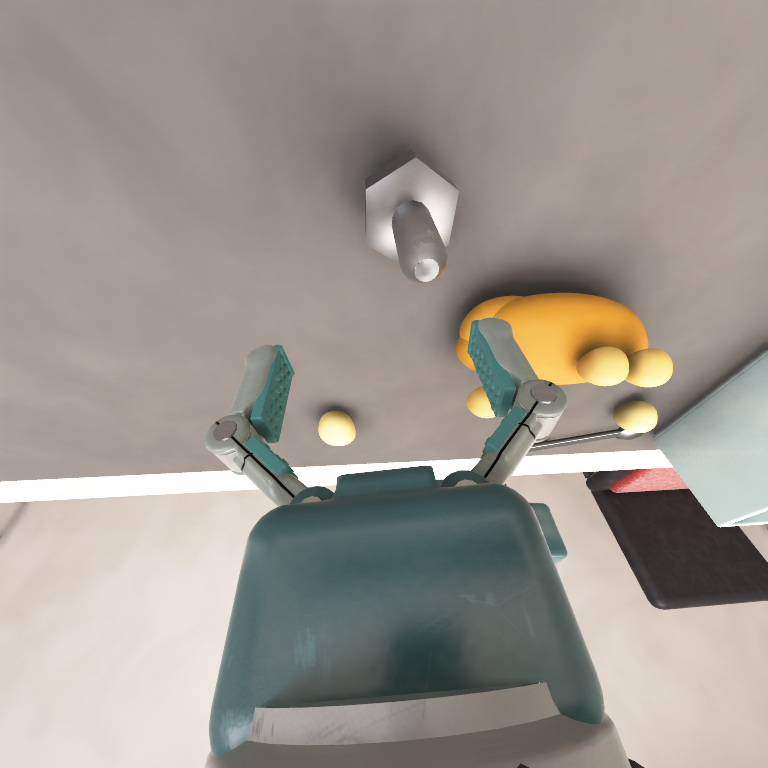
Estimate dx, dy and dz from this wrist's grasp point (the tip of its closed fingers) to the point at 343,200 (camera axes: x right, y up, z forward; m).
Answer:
(-0.017, 0.071, 0.024)

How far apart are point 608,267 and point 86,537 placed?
2.391 meters

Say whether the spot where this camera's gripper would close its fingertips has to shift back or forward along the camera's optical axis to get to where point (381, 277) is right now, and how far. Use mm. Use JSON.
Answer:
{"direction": "forward", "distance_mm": 54}

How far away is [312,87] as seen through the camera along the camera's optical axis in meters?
0.114

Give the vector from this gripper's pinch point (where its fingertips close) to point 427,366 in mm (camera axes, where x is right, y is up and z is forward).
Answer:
(35, -2, 111)

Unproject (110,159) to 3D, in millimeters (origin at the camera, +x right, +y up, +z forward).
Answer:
(-112, 92, 126)

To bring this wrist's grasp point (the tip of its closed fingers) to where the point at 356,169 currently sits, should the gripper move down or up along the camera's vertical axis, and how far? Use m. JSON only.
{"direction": "up", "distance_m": 0.079}

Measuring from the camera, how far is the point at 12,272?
15.7cm

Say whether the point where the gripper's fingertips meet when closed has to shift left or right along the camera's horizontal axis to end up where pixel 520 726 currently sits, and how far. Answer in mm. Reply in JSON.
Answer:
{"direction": "right", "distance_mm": 18}

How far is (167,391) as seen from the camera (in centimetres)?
23.1

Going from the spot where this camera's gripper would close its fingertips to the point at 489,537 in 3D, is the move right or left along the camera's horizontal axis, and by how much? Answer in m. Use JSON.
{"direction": "right", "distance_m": 0.020}

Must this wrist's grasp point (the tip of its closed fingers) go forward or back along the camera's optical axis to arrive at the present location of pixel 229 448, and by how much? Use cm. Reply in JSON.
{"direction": "back", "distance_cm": 3.4}

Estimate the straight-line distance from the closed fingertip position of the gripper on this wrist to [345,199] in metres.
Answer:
0.076

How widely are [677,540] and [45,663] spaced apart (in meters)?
2.557

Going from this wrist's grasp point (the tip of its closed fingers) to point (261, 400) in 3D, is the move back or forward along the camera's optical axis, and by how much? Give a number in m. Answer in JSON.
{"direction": "back", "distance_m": 0.023}

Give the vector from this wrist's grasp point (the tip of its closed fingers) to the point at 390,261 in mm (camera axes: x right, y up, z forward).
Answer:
(6, 52, 47)

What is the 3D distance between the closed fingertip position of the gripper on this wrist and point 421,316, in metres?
0.086

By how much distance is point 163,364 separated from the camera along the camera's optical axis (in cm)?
21.1

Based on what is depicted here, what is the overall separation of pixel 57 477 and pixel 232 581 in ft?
5.043

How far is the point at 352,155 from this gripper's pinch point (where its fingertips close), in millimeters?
84
